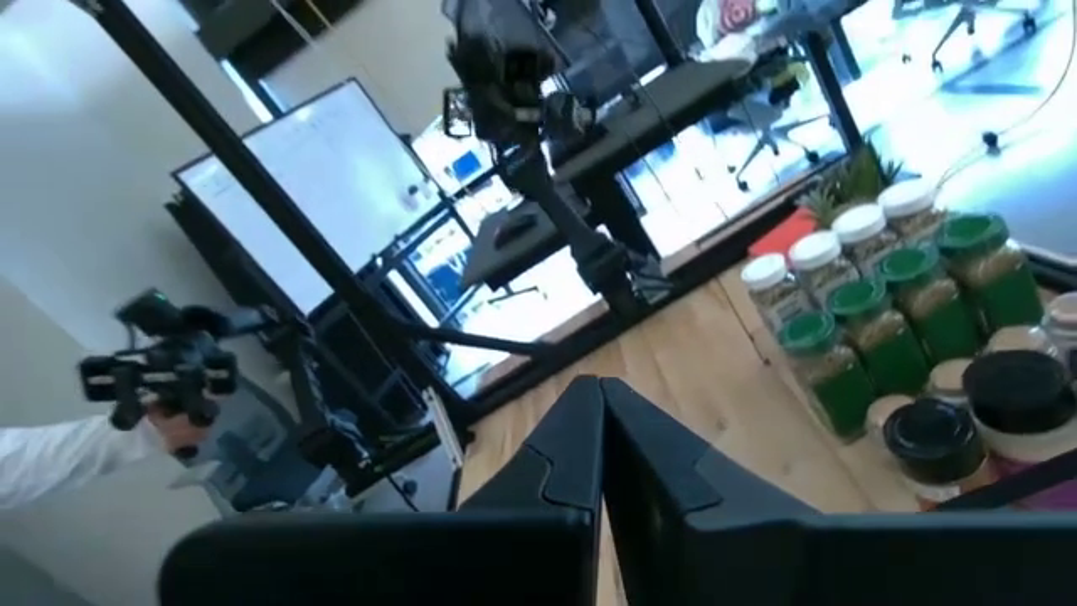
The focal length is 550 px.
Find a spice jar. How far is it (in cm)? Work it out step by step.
Location: (828, 369)
Endpoints: (796, 316), (864, 427)
Size in pixels = √((864 - 796)² + (427 - 316)²) = 130 px
Real size ≈ 10.7 cm
Distance from the camera = focal length × real size / size in pixels = 550 × 10.7 / 130 = 45.3 cm
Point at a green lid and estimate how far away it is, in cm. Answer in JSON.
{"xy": [810, 330], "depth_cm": 42.2}
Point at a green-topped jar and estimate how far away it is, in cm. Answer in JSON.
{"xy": [926, 292], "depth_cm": 40.4}
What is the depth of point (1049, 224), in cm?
167.0
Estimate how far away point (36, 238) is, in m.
2.358
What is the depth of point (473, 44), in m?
0.670
